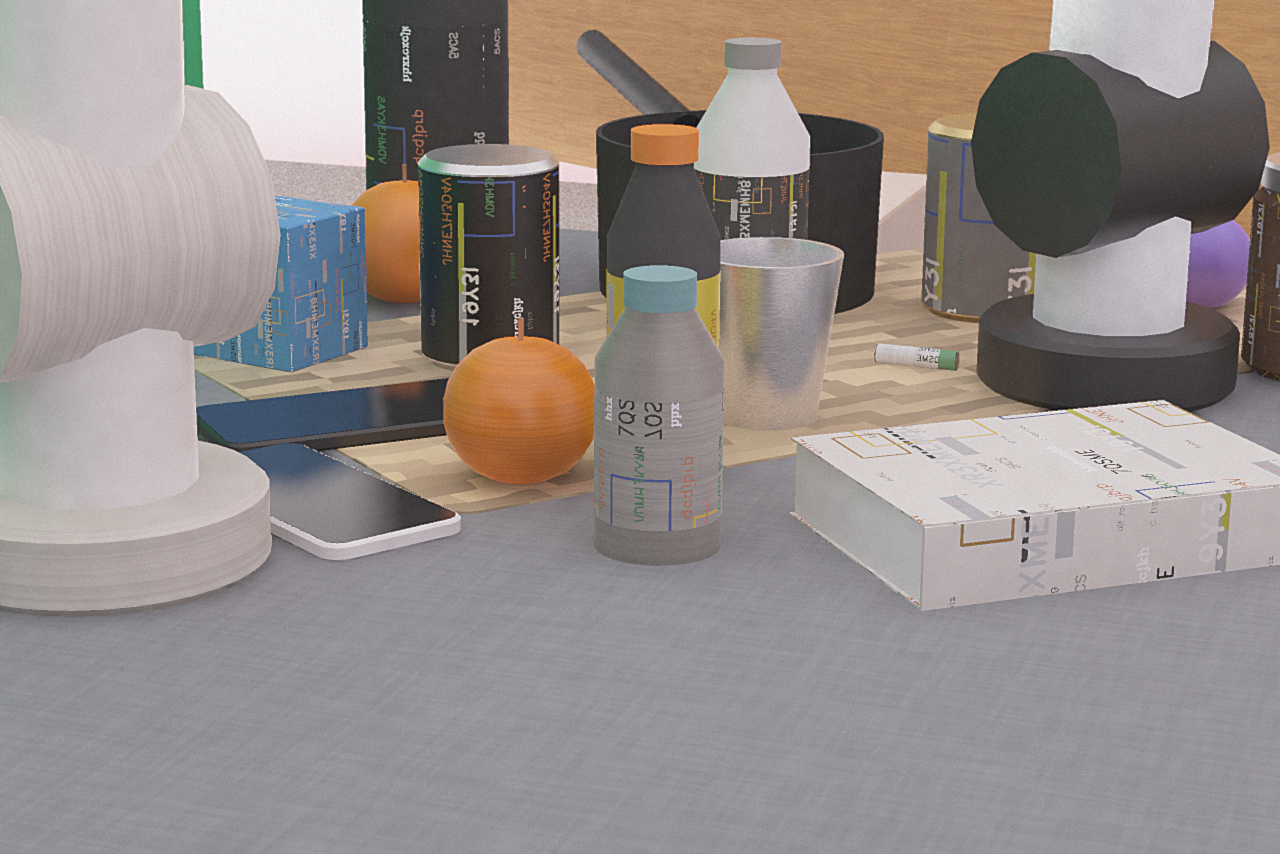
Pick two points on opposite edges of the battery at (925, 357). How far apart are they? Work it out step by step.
Physical size: about 4.5 cm
Opposite edges: (874, 352), (958, 361)
Size in the image = sqrt((958 - 874)^2 + (361 - 352)^2) = 84 px
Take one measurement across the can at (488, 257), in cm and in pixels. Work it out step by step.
Physical size: about 7.3 cm
Opposite edges: (419, 257), (559, 257)
Size in the image = 559 - 419 = 140 px
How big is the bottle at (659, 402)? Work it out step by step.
Physical size: about 12.2 cm
Opposite edges: (659, 266), (659, 565)
Size in the image = 565 - 266 = 299 px
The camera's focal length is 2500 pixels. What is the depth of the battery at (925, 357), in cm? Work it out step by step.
Depth = focal length * physical size / size in the image = 2500 * 4.5 / 84 = 133.9 cm
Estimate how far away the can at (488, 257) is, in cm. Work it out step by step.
Depth = focal length * physical size / size in the image = 2500 * 7.3 / 140 = 130.4 cm
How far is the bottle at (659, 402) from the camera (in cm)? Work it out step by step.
Depth = focal length * physical size / size in the image = 2500 * 12.2 / 299 = 102.0 cm
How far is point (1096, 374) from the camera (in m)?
1.232
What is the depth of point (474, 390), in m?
1.095
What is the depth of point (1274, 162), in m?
1.292
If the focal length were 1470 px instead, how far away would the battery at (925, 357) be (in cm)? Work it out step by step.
Depth = focal length * physical size / size in the image = 1470 * 4.5 / 84 = 78.8 cm
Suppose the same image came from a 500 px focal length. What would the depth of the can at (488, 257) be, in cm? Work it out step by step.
Depth = focal length * physical size / size in the image = 500 * 7.3 / 140 = 26.1 cm
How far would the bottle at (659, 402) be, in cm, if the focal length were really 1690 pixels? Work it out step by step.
Depth = focal length * physical size / size in the image = 1690 * 12.2 / 299 = 69.0 cm
